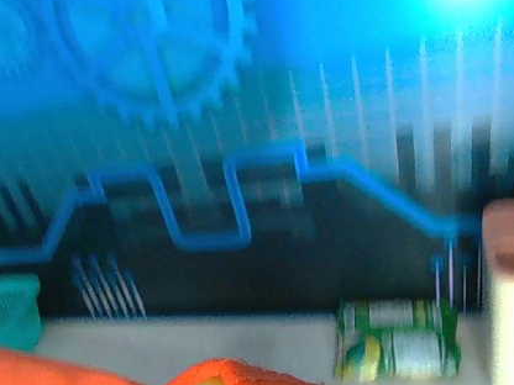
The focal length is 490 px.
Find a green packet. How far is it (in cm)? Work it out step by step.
Location: (388, 338)
Endpoints: (338, 341), (455, 338)
Size in the image = sqrt((455 - 338)**2 + (341 - 338)**2) = 117 px
Real size ~ 15.7 cm
Distance from the camera = focal length * real size / size in the image = 490 * 15.7 / 117 = 65.8 cm
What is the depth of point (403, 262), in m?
0.693
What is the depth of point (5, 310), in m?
0.913
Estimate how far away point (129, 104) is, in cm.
65.2
